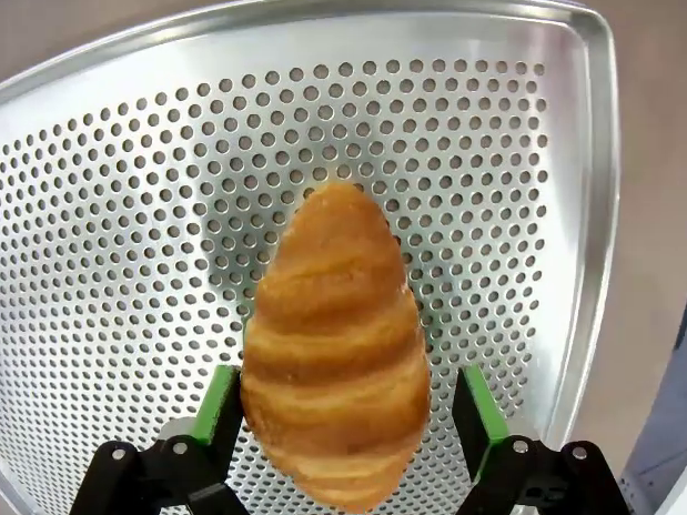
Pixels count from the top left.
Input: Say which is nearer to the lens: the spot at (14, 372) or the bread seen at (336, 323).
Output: The bread seen at (336, 323)
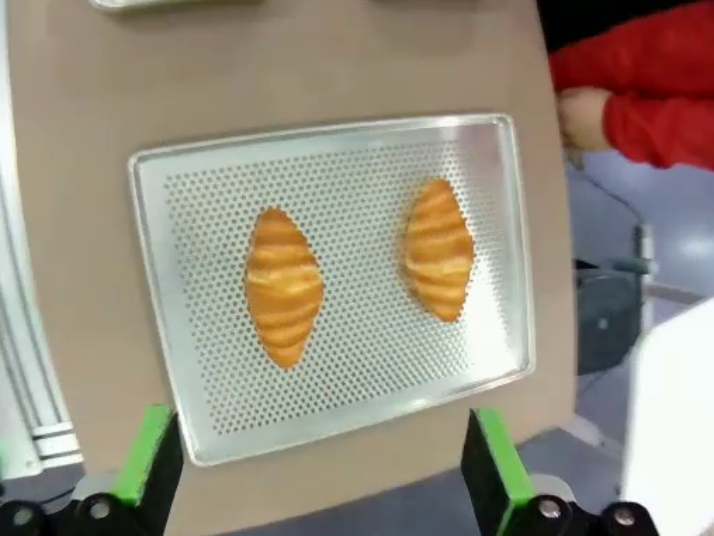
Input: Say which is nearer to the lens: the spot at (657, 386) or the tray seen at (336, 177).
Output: The tray seen at (336, 177)
